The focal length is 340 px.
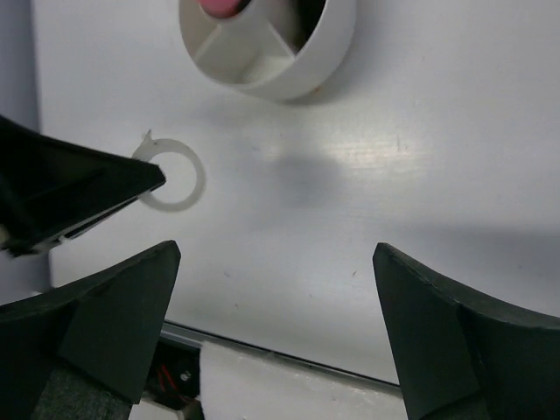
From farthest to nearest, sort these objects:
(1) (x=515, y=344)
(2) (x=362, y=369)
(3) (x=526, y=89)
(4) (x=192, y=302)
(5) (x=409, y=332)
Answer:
1. (4) (x=192, y=302)
2. (2) (x=362, y=369)
3. (3) (x=526, y=89)
4. (5) (x=409, y=332)
5. (1) (x=515, y=344)

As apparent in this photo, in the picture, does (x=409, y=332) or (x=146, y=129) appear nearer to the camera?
(x=409, y=332)

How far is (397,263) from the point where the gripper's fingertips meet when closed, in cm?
5.4

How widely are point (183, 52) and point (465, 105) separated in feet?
1.122

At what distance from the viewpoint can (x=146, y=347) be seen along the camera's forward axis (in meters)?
0.119

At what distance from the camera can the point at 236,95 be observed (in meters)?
0.406

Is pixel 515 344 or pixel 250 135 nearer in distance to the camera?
pixel 515 344

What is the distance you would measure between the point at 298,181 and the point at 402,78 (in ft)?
0.480

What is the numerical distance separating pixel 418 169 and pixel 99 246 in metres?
0.498

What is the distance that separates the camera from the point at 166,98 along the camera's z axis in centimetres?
45.9

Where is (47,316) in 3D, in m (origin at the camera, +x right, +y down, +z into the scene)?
(-0.051, 0.023, 0.072)

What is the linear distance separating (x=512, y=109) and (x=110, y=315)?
324 millimetres

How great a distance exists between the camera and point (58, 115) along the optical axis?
22.64 inches

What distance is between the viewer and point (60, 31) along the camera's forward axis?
553 mm

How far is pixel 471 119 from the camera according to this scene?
0.299 metres

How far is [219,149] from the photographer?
426mm

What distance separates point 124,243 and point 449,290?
0.523 metres

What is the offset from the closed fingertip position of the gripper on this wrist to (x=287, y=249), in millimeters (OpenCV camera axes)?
(6, 29, 246)

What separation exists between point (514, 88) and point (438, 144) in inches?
2.85

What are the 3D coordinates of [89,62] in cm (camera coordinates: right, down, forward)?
(-30.6, -22.4, 52.5)

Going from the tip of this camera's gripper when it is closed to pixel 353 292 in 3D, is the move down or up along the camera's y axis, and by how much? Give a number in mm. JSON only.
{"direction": "down", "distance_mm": 71}

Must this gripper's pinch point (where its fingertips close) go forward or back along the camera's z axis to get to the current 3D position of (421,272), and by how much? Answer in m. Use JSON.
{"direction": "back", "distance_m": 0.042}

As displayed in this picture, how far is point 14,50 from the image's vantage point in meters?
0.587

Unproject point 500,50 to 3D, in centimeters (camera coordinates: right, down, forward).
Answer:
(17.8, -13.2, 28.5)

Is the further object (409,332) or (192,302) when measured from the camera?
(192,302)

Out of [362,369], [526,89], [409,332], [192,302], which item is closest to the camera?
[409,332]

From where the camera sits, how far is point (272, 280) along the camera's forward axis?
0.408 meters
